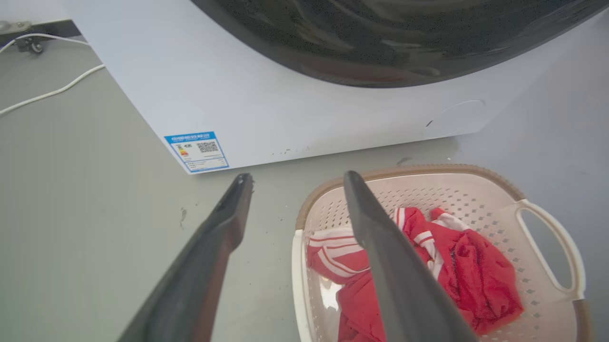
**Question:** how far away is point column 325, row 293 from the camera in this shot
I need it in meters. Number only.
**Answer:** 0.357

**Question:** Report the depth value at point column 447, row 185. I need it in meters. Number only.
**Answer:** 0.339

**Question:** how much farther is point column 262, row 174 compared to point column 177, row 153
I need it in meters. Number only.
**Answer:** 0.099

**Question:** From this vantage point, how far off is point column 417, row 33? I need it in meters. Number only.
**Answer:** 0.234

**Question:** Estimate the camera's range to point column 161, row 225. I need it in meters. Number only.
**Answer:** 0.415

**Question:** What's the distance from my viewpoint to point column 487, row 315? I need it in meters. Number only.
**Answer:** 0.296

